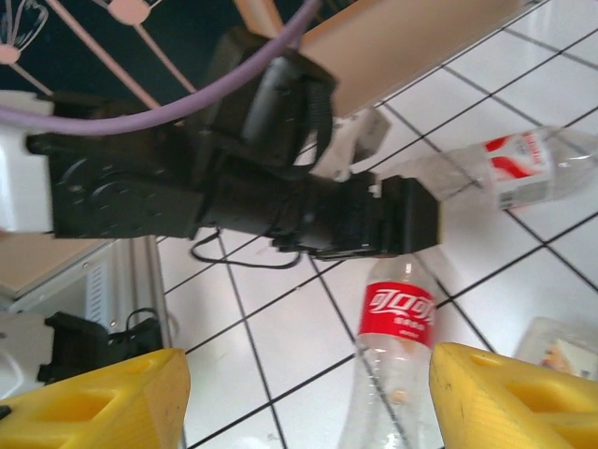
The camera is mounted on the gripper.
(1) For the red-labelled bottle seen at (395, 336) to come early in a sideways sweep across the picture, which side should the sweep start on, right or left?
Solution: right
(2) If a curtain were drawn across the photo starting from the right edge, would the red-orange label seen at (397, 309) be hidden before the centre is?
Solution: yes
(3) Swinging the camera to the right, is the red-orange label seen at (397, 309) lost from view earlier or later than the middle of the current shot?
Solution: later
